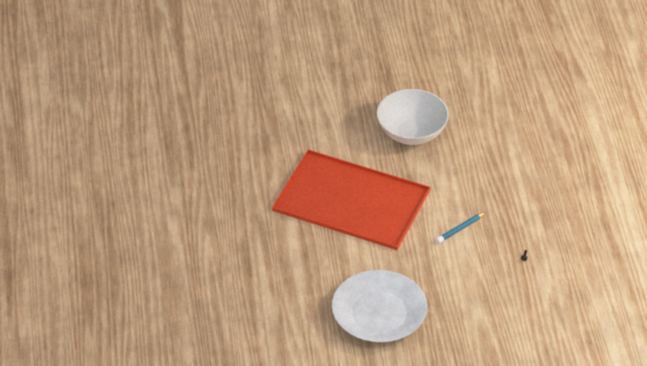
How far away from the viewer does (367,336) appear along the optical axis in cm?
430.9

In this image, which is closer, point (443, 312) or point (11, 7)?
point (443, 312)

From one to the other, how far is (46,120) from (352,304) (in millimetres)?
912

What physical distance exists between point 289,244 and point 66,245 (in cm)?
49.0

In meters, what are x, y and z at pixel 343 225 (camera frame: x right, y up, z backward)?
(0.045, -0.094, -4.552)

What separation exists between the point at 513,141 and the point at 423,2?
526mm

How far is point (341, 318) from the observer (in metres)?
4.342

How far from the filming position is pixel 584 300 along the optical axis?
14.446 ft

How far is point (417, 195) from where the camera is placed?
461.7cm

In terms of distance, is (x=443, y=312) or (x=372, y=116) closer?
(x=443, y=312)

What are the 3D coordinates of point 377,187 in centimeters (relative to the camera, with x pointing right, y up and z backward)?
(12.2, -1.1, -463.3)

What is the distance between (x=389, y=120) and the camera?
476.9 cm

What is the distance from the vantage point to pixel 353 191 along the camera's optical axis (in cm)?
462.4

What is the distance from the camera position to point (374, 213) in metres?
4.578

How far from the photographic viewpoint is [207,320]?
4360 millimetres

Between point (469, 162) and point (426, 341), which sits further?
point (469, 162)

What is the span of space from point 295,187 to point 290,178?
0.024 m

